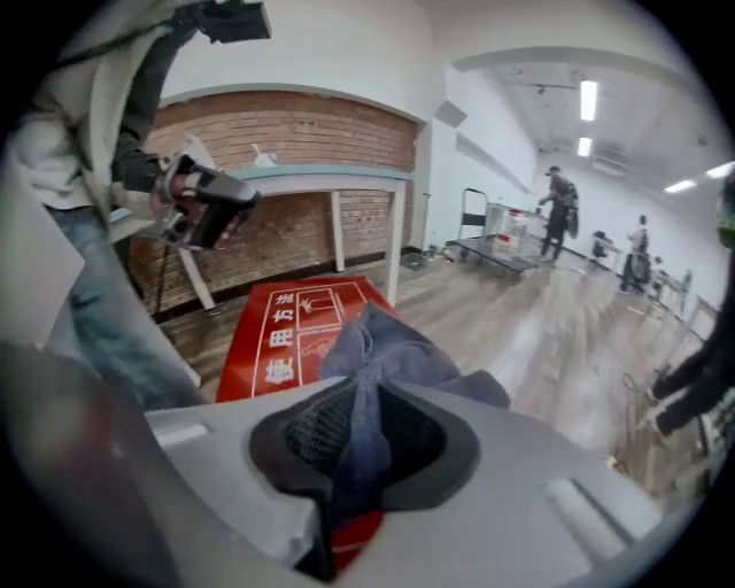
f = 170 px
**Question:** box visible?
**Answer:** Yes

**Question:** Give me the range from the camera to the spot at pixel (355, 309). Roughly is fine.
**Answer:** 0.2 metres

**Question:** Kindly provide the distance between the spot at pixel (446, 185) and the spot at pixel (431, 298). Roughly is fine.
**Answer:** 1.2 metres

